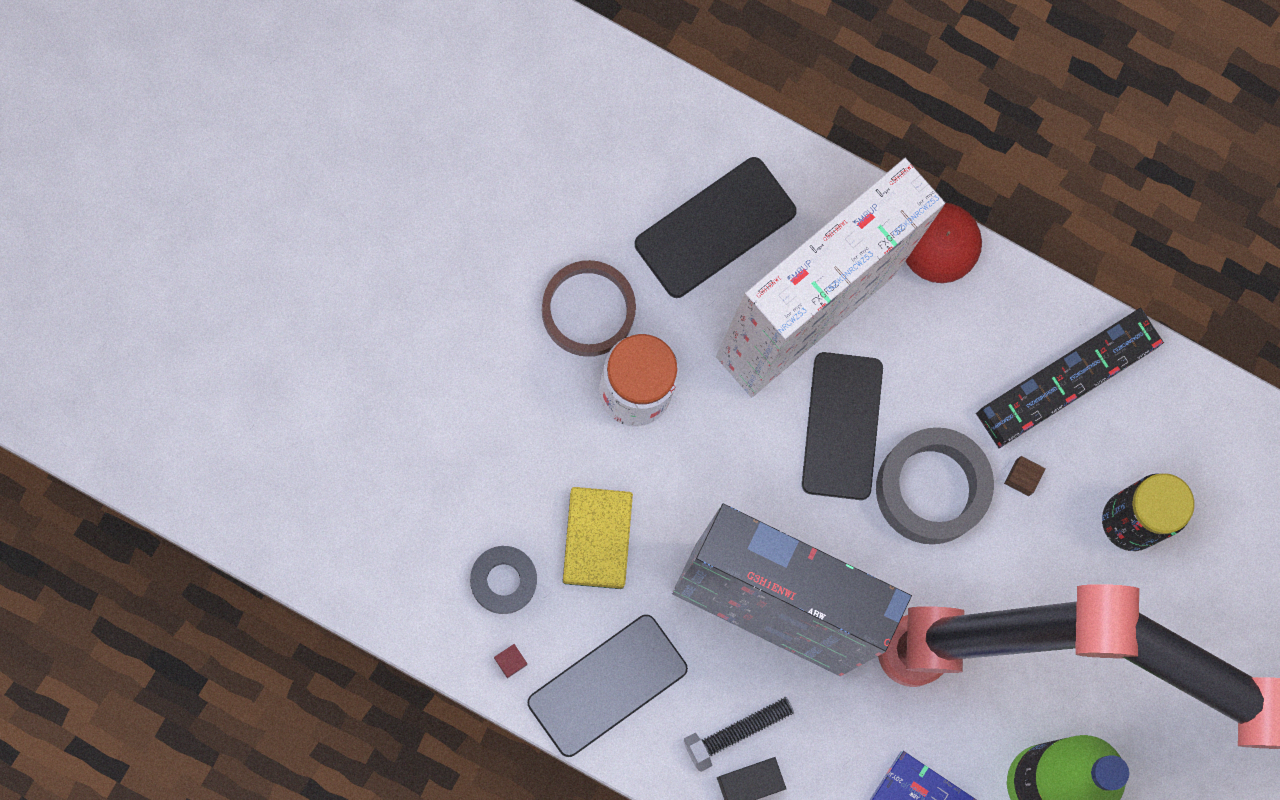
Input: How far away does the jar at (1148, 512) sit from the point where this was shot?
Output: 2.70 m.
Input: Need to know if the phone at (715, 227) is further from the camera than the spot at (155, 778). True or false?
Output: False.
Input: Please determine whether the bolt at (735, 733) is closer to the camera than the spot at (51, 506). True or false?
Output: True.
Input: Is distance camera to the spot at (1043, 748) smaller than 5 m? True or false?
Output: True.
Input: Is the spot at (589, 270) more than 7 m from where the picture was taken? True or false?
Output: False.
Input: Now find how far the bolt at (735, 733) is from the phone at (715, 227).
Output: 0.50 m.
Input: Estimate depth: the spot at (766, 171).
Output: 2.88 m.
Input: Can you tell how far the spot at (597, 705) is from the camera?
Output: 2.78 m.
